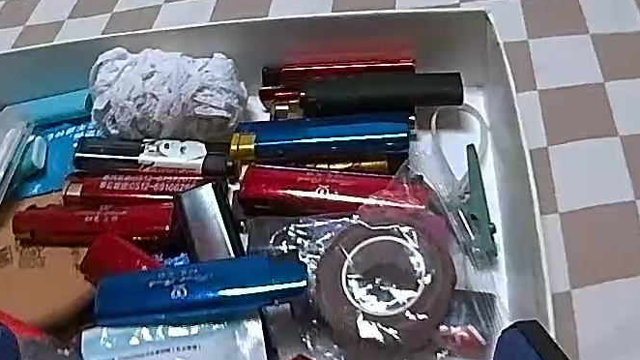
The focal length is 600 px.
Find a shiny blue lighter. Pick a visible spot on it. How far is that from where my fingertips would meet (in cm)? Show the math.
Where the fingertips would meet: at (264, 324), depth ≈ 12.9 cm
Shiny blue lighter: at (230, 286), depth ≈ 21.1 cm
Ahead = object depth - fingertip depth = 21.1 - 12.9 = 8.2 cm
Right of the fingertips ≈ -1.2 cm
Down from the fingertips ≈ 0.9 cm
Straight-line distance = √(ahead² + right² + down²) = √(8.2² + (-1.2)² + 0.9²) = 8.3 cm
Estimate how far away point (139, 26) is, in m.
0.389
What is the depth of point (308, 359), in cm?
19.4
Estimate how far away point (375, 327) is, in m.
0.193
